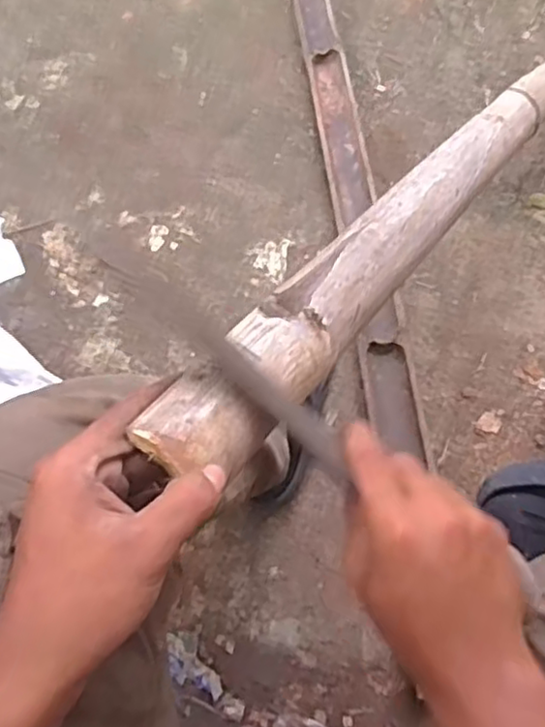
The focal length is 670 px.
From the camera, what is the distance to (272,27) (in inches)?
44.18

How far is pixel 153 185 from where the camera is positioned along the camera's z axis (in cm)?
100.4

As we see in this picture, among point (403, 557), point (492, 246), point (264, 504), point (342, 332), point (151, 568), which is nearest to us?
point (151, 568)

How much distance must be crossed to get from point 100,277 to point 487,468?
563 millimetres

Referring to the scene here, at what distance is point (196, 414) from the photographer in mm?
329

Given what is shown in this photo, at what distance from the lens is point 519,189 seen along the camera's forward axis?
0.992m

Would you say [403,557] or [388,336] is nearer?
[403,557]

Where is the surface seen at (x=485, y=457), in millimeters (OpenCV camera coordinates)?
(253, 108, 830)

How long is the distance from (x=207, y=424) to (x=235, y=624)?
1.656 ft

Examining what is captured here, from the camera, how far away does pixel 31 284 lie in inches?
36.69

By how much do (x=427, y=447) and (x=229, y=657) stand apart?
1.041ft

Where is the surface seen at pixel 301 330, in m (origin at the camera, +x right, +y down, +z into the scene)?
(0.016, -0.020, 0.390)

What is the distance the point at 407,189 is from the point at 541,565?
0.401 m

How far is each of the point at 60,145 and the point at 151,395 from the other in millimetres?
847

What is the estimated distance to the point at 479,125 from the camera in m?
0.631

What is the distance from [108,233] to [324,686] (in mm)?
638

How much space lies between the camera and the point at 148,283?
0.926 m

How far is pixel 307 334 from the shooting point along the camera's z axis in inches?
15.40

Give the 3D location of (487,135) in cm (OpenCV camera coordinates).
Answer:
(20.4, -21.9, 63.0)

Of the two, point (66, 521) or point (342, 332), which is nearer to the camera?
point (66, 521)

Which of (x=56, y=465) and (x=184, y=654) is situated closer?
(x=56, y=465)

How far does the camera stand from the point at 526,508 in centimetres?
72.0

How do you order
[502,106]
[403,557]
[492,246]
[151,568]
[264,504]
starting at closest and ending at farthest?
[151,568] → [403,557] → [502,106] → [264,504] → [492,246]
